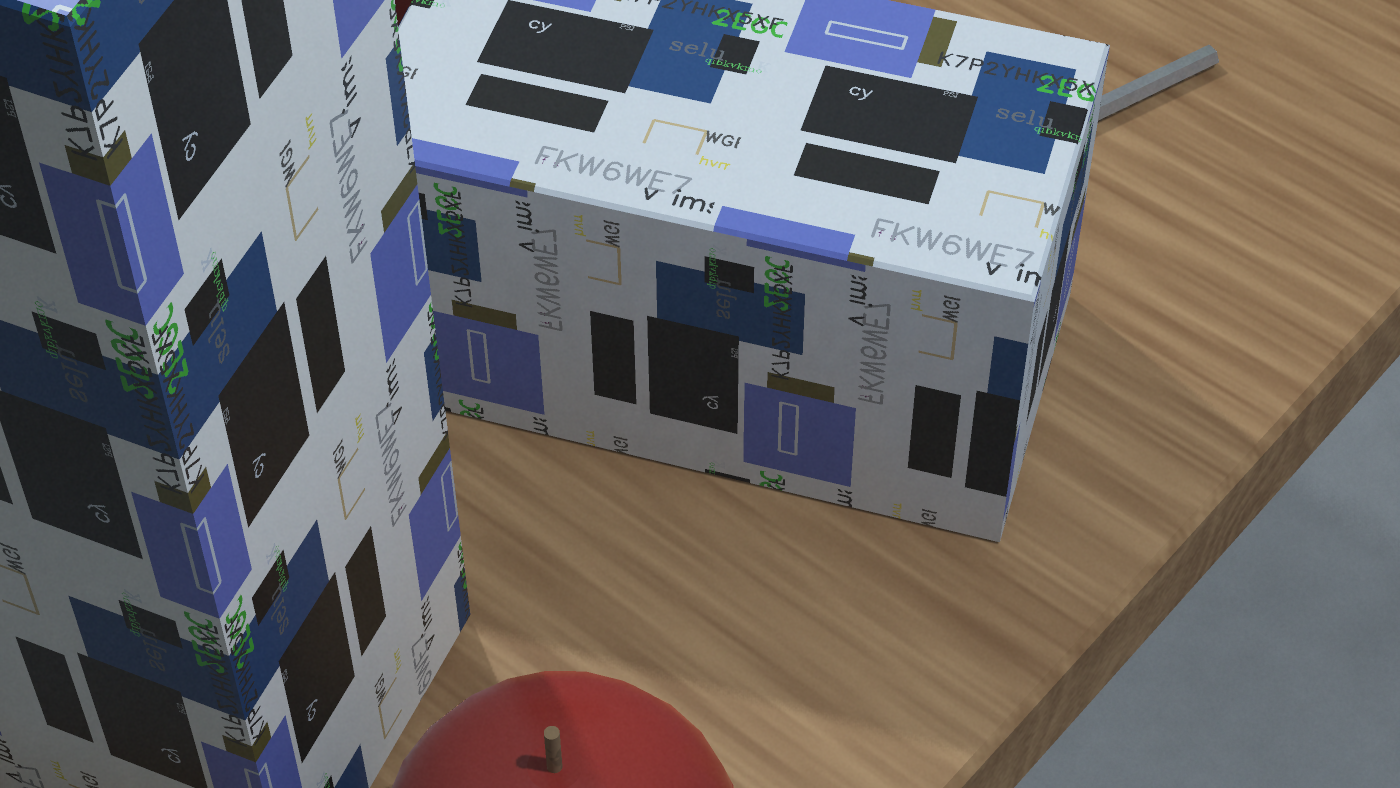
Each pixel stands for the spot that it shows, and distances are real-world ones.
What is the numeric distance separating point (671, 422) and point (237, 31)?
0.194 metres

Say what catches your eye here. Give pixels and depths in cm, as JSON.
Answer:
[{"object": "box", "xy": [756, 234], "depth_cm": 47.7}]

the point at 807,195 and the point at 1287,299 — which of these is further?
the point at 1287,299

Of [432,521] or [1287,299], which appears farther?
[1287,299]

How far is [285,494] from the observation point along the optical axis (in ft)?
1.342

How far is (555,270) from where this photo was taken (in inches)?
19.69

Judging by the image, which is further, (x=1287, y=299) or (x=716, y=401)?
(x=1287, y=299)

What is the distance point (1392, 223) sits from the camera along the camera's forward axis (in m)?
0.578

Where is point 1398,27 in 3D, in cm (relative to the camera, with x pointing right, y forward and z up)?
(16.1, 61.6, 8.4)

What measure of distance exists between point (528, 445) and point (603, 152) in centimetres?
7.6

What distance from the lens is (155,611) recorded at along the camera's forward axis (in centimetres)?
40.7

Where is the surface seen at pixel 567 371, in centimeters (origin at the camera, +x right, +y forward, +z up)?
(-2.6, 52.3, 0.4)

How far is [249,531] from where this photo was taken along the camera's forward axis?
40.0 cm

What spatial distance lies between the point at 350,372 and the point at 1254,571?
110.6 centimetres

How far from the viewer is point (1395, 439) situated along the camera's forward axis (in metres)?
1.517

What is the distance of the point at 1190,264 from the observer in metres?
0.570

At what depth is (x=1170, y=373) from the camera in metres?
0.551

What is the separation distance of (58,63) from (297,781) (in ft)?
0.573
